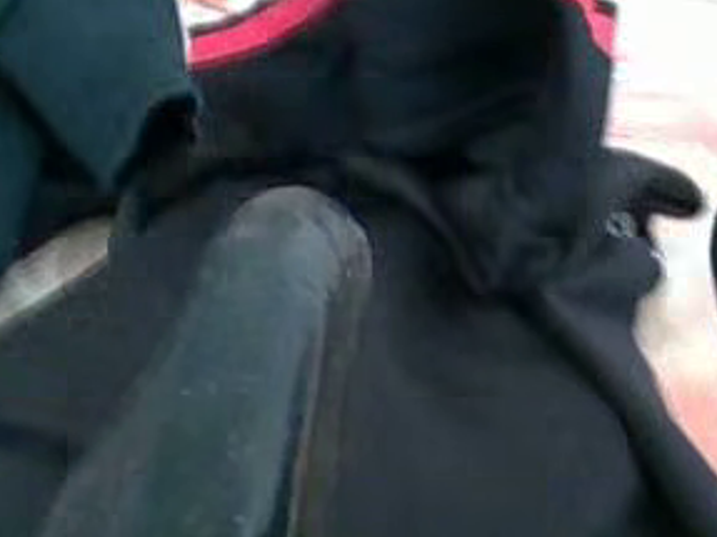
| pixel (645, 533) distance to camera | 19.5 centimeters |
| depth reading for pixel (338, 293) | 8.2 centimeters |
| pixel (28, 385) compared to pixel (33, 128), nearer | pixel (28, 385) |
